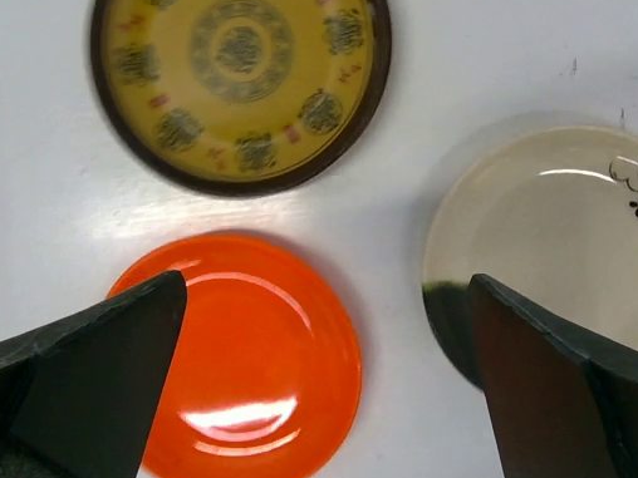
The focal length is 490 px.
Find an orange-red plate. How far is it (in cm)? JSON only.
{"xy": [260, 395], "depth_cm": 27.8}
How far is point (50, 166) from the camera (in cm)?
27.8
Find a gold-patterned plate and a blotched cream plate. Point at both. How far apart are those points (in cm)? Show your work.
Gold-patterned plate: pixel (240, 38), depth: about 25.8 cm
Blotched cream plate: pixel (584, 218), depth: about 26.1 cm
Difference in the image plane: about 20.6 cm
Depth difference = 26.1 - 25.8 = 0.3 cm
Straight-line distance = sqrt(difference in the image plane^2 + depth difference^2) = sqrt(20.6^2 + 0.3^2) = 20.6 cm
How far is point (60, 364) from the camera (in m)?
0.086
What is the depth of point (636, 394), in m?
0.064
